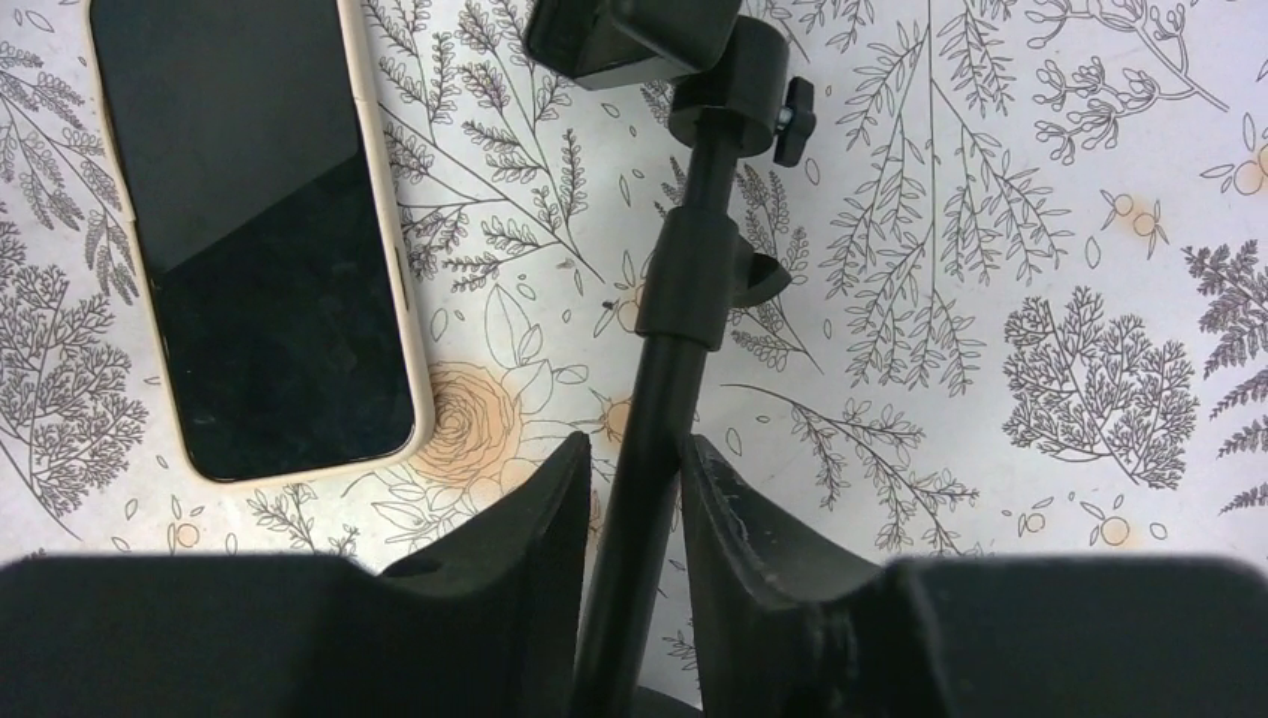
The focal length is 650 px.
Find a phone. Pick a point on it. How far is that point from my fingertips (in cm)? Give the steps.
Where the fingertips would meet: at (636, 446), depth ≈ 14.9 cm
Phone: at (235, 90), depth ≈ 18.2 cm
Ahead = object depth − fingertip depth = 18.2 − 14.9 = 3.3 cm
Right of the fingertips ≈ -11.4 cm
Down from the fingertips ≈ -9.7 cm
Total distance = √(ahead² + right² + down²) = √(3.3² + (-11.4)² + (-9.7)²) = 15.3 cm
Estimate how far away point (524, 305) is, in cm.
19.7
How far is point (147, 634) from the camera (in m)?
0.032
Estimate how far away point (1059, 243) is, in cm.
19.5
